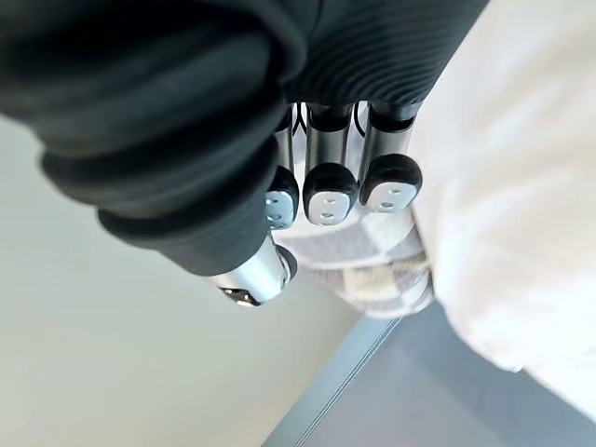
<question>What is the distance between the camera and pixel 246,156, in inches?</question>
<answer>2.3 in</answer>
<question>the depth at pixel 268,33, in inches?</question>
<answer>1.9 in</answer>
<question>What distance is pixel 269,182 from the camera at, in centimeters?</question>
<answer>7.2 cm</answer>
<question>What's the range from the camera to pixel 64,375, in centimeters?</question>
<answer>56.9 cm</answer>
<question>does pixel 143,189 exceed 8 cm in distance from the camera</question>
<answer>no</answer>
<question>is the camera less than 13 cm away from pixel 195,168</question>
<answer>yes</answer>
